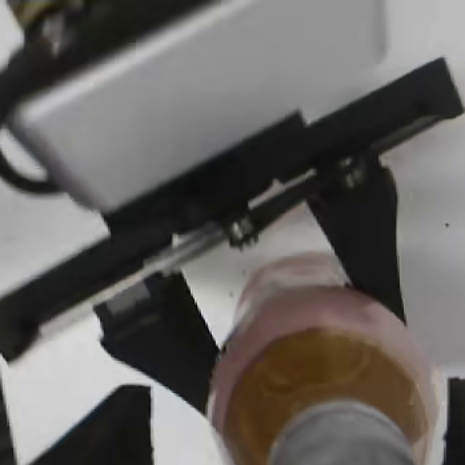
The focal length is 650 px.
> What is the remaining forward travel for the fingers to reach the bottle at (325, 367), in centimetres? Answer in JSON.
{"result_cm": 2.4}
